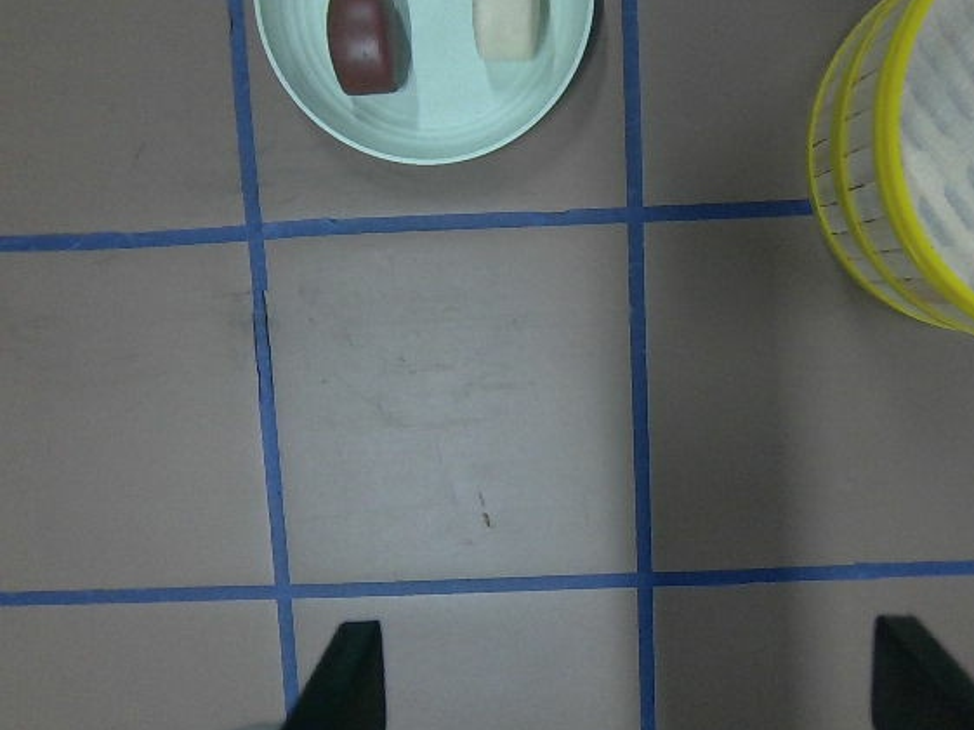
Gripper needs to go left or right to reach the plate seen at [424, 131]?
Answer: Left.
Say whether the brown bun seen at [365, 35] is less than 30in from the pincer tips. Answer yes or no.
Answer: Yes.
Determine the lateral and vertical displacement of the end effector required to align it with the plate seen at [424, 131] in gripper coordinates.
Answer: Left by 9.6cm, then up by 15.5cm.
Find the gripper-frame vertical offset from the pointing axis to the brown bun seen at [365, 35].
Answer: Up by 20.3cm.
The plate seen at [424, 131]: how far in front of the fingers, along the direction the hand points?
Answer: Approximately 35.3cm.
